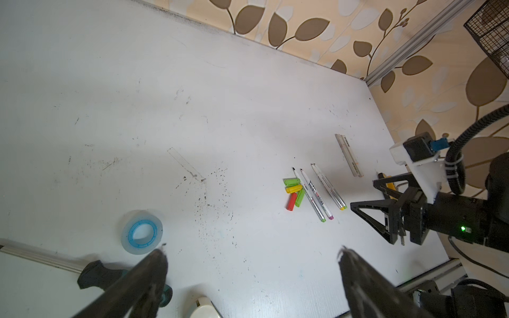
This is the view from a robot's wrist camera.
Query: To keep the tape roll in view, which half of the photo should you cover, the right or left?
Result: right
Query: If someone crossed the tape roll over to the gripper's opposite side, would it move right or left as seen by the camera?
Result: right
